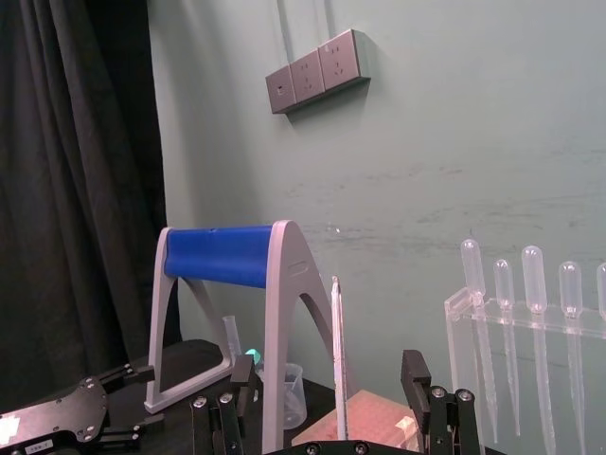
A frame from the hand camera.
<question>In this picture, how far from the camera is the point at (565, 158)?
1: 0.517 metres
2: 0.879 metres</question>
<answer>1: 0.517 metres</answer>
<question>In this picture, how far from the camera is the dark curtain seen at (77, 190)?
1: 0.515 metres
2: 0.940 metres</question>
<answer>2: 0.940 metres</answer>
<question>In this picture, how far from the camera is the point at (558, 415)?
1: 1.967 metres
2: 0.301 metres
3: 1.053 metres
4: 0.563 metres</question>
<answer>4: 0.563 metres</answer>
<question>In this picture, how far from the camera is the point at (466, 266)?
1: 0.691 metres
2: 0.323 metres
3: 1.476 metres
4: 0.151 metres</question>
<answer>2: 0.323 metres</answer>
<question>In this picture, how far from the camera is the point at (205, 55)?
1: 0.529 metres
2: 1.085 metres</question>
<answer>2: 1.085 metres</answer>
